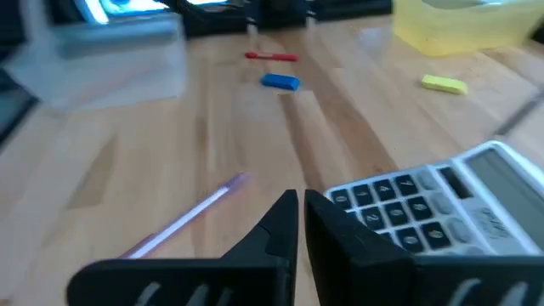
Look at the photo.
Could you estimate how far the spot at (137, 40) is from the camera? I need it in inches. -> 16.6 in
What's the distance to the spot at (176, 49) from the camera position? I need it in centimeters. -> 34.1 cm
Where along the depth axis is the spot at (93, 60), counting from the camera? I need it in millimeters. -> 334 mm
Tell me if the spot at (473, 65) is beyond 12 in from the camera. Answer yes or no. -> Yes
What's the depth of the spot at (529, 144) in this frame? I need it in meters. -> 0.266 m
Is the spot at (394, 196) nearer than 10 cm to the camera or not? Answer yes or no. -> No
